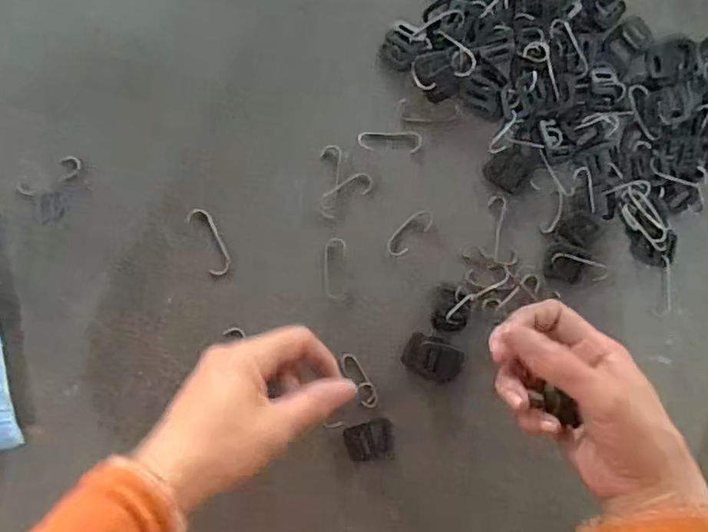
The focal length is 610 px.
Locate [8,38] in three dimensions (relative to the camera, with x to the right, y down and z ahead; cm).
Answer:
(-23.7, -15.5, 41.7)

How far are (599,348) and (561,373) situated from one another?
0.130 feet

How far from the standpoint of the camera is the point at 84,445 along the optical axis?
0.41m

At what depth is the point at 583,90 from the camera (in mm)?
432

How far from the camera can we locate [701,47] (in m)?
0.44

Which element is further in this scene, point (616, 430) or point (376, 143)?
point (376, 143)

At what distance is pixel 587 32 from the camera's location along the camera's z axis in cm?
43.3

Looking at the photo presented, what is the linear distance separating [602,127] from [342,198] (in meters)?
0.19

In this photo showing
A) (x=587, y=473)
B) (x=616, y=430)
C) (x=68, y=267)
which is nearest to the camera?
(x=616, y=430)

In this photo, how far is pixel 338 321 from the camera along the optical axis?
42.2 centimetres

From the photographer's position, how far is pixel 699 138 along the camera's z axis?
0.44 meters

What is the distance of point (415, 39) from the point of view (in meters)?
0.42

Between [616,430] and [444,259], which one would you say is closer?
[616,430]

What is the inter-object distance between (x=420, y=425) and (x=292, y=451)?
0.297 feet

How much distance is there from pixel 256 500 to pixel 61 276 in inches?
7.77

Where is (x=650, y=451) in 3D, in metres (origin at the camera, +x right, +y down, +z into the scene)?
(0.147, 0.092, 0.303)

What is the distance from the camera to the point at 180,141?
1.366 ft

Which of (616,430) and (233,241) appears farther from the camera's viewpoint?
(233,241)

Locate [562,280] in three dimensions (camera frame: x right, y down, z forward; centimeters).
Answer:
(15.0, 1.1, 43.8)

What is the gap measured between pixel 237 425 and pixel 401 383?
0.15 metres

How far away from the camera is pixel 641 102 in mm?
439

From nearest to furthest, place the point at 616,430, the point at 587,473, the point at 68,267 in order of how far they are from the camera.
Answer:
1. the point at 616,430
2. the point at 587,473
3. the point at 68,267
